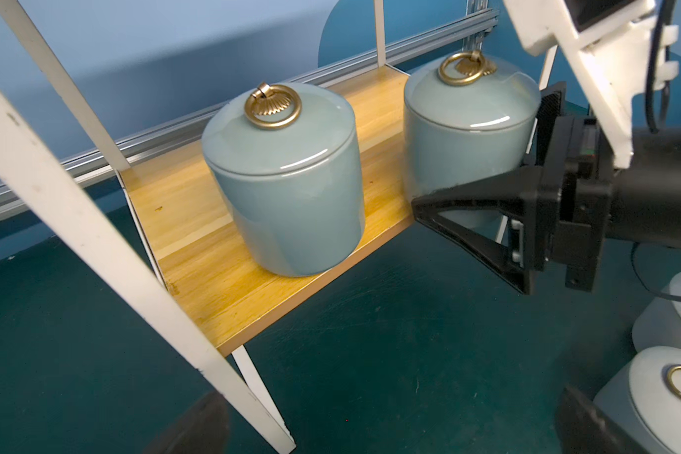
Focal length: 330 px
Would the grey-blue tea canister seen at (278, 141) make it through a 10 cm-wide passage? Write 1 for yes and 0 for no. 1
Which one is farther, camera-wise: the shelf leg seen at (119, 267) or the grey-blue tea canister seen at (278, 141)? grey-blue tea canister
